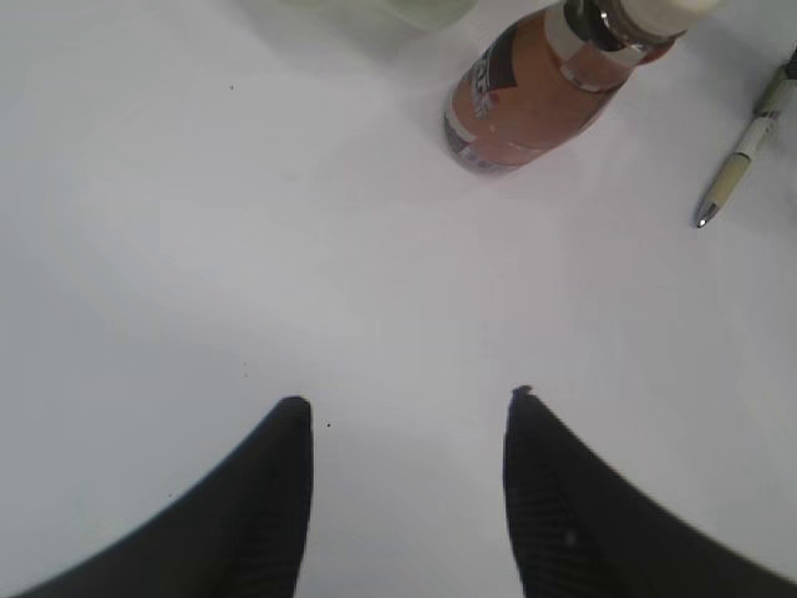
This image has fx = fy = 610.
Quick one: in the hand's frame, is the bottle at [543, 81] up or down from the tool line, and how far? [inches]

Up: 2.3 in

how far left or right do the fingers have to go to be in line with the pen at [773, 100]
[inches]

Right: 9.1 in

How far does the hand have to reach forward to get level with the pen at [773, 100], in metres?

About 0.301 m

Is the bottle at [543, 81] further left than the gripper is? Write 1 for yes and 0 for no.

0

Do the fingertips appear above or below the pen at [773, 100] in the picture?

Below

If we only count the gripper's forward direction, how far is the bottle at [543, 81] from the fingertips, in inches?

About 6.0 in

